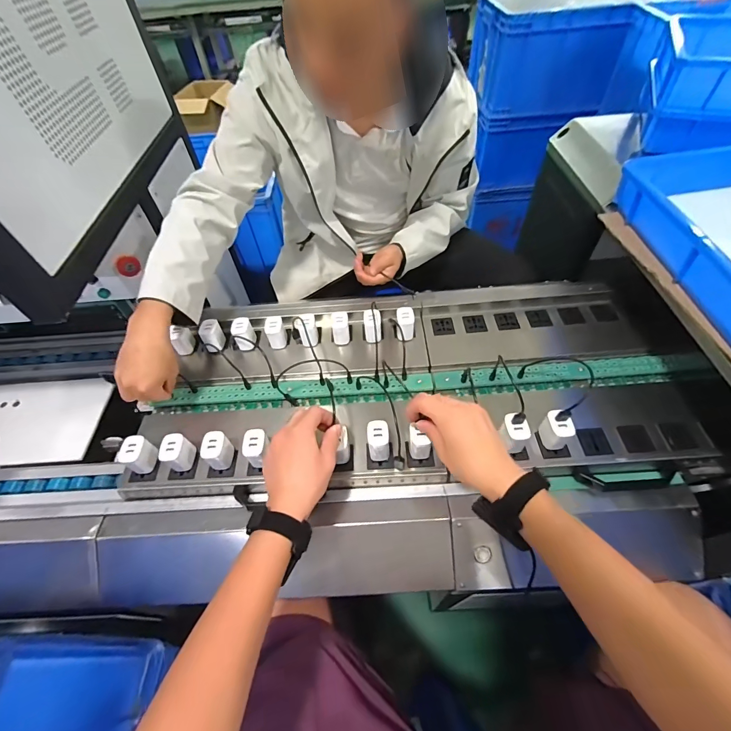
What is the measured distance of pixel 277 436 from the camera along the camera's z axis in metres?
0.452

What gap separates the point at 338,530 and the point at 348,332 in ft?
1.092

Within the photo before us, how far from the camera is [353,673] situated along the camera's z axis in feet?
1.575

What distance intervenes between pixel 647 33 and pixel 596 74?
6.74 inches

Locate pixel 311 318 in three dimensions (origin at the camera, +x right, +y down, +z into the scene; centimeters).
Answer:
(-9.9, -8.5, 65.7)

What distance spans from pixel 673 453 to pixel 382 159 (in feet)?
2.313

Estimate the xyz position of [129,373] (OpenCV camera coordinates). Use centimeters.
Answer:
(-33.3, 1.1, 51.1)

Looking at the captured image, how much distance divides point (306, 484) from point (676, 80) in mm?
851

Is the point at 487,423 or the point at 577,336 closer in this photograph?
the point at 487,423

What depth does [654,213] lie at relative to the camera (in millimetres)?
525

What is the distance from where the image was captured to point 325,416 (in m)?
0.492

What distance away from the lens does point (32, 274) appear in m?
0.461

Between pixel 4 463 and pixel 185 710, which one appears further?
pixel 4 463

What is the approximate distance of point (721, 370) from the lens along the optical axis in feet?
1.481

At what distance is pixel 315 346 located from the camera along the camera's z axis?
0.679 meters

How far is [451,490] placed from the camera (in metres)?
0.526

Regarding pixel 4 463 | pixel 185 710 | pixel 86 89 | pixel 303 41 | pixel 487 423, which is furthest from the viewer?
pixel 4 463

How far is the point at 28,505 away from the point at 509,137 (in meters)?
1.712

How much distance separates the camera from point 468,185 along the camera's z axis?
83.8 centimetres

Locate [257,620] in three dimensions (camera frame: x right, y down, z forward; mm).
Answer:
(-101, 239, 339)

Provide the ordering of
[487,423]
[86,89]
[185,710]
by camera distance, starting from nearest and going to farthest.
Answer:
1. [185,710]
2. [487,423]
3. [86,89]

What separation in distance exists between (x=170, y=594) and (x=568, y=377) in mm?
723

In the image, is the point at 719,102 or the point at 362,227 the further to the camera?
the point at 362,227
